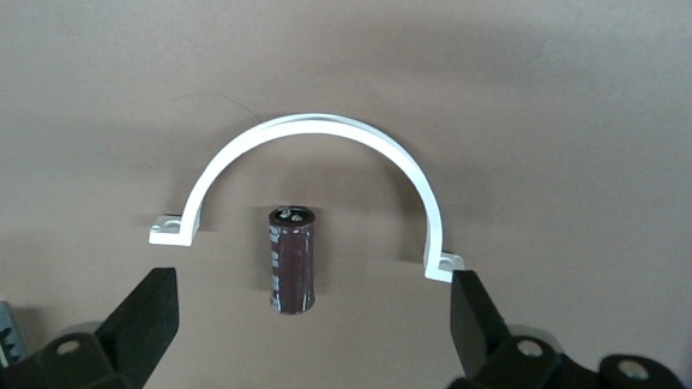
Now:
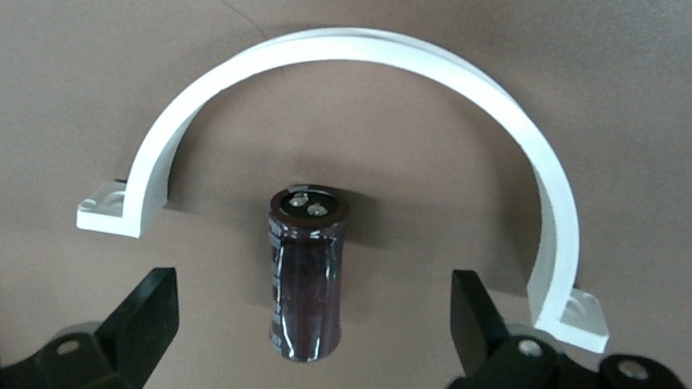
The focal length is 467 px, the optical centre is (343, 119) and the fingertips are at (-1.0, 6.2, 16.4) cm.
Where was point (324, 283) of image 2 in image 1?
[304, 261]
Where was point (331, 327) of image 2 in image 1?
[309, 289]
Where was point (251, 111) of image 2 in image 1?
[253, 165]
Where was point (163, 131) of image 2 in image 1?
[205, 181]
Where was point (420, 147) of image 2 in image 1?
[353, 178]
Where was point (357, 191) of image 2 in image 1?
[318, 207]
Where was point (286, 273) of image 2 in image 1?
[281, 257]
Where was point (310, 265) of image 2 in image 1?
[295, 251]
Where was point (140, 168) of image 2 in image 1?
[192, 203]
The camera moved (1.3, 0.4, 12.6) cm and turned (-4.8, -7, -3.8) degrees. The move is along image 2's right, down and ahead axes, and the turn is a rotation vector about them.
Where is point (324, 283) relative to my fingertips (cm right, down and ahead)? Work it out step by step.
Same point in image 1: (304, 261)
Lens distortion: small
With the camera's turn undone = (304, 261) rotated by (4.8, 7, 3.8) degrees = (354, 218)
Parallax in y = 218 - 283 = -65 px
Pixels from centre = 218 - 119 = 99 px
Depth = (focal length * move down - pixels from centre * move ahead) / parallax = (467 * 0.4 - 99 * 12.6) / (-65) = (186.8 - 1247.4) / (-65) = -1060.6 / (-65) = 16.3 cm
Right of the camera = (x - centre x) * depth / focal length = (324 - 343) * 16.3 / 467 = -0.7 cm
Down from the camera = (y - centre y) * depth / focal length = (283 - 119) * 16.3 / 467 = 5.7 cm
Offset = (right, down, depth) - fingertips = (-0.7, 5.7, 16.3) - (-1.0, 6.2, 16.4) = (0.3, -0.5, -0.1) cm
Between the fingers? yes
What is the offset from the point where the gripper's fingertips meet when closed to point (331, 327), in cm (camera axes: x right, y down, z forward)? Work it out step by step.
Same point in image 1: (309, 289)
Lens distortion: small
With the camera's turn undone = (309, 289) rotated by (4.8, 7, 3.8) degrees = (357, 245)
Parallax in y = 245 - 327 = -82 px
Pixels from centre = 245 - 119 = 126 px
Depth = (focal length * move down - pixels from centre * move ahead) / parallax = (467 * 0.4 - 126 * 12.6) / (-82) = (186.8 - 1587.6) / (-82) = -1400.8 / (-82) = 17.1 cm
Right of the camera = (x - centre x) * depth / focal length = (331 - 343) * 17.1 / 467 = -0.4 cm
Down from the camera = (y - centre y) * depth / focal length = (327 - 119) * 17.1 / 467 = 7.6 cm
Offset = (right, down, depth) - fingertips = (-0.4, 7.6, 17.1) - (-1.0, 6.2, 16.4) = (0.6, 1.4, 0.7) cm
Between the fingers? maybe
